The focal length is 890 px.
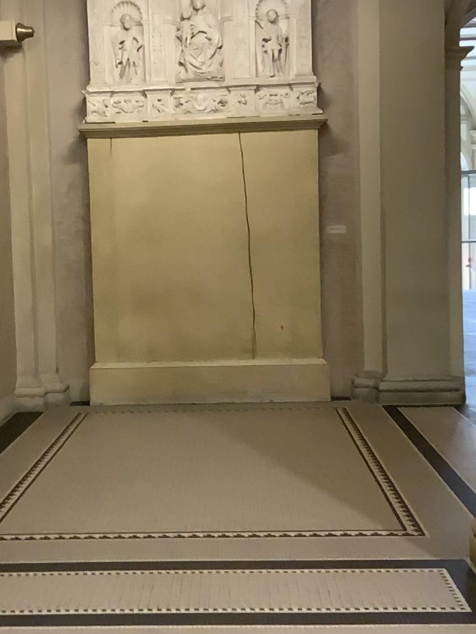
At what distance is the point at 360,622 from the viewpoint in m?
3.76

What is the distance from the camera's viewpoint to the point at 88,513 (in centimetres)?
502

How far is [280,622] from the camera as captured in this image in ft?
12.4

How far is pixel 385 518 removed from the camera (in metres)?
4.92

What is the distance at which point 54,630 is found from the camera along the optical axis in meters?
3.71

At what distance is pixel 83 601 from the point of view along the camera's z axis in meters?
3.99
